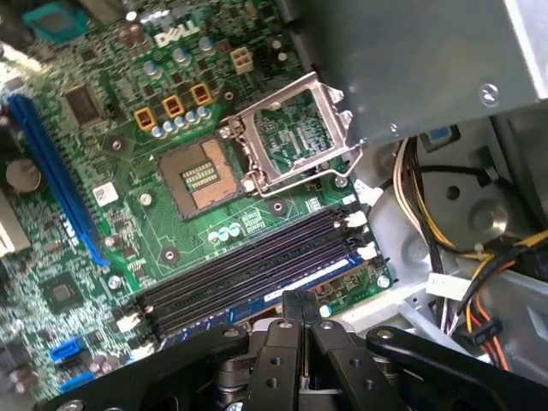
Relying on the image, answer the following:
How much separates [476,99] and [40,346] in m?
0.268

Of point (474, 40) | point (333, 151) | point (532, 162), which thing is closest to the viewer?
point (474, 40)

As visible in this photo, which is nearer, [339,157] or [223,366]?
[223,366]

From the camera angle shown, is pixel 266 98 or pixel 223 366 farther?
pixel 266 98

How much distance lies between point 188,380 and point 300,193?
14.1 cm

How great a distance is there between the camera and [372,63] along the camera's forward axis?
142 millimetres

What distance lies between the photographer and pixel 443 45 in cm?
9.6

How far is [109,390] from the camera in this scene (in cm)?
7.9

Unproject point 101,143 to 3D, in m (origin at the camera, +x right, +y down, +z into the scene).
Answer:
(-0.107, -0.041, 0.207)

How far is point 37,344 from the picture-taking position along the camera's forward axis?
215 mm

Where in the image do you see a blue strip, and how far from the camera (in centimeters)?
(300,278), 21.1 centimeters

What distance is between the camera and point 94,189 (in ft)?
0.685

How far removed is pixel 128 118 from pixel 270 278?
0.132 m

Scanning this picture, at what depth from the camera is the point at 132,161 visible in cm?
20.9

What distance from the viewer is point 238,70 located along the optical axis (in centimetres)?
20.1

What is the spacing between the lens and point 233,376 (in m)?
0.105

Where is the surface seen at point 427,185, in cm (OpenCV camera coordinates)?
(10.4, -1.7, 23.0)

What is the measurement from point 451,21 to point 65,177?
8.20 inches
